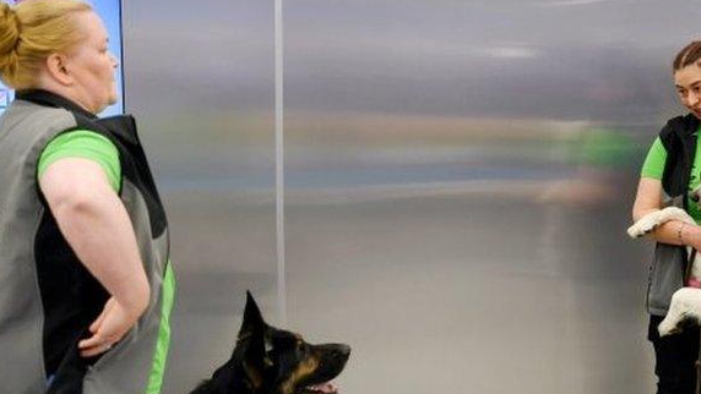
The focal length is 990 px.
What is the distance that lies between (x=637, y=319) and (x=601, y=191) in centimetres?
53

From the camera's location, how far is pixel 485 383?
344 cm

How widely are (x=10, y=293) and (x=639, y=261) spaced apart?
2392mm

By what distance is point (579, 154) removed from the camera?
3.42 meters

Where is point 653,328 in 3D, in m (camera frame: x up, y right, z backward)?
(-0.42, 0.97, -3.10)

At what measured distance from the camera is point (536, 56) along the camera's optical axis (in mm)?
3324

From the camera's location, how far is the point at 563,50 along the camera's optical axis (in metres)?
3.35

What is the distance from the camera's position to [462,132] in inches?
129

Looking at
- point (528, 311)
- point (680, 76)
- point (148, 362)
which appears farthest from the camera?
point (528, 311)

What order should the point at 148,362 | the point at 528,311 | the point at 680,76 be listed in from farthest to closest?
the point at 528,311, the point at 680,76, the point at 148,362

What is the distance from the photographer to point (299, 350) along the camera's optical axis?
2.58 m

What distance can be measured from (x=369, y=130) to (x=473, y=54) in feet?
1.44

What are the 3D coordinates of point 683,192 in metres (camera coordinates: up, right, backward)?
(0.01, 1.03, -2.98)

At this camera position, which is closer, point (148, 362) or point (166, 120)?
point (148, 362)

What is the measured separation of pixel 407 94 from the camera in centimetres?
322

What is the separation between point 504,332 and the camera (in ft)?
11.3

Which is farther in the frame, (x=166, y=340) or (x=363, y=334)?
(x=363, y=334)

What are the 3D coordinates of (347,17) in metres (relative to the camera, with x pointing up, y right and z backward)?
(0.56, -0.01, -3.13)

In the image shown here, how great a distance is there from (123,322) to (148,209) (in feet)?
0.74

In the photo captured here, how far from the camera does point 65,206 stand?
175 centimetres

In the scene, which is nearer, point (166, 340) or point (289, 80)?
point (166, 340)

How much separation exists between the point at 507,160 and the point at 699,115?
68 centimetres

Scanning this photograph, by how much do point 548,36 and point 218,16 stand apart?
1110mm
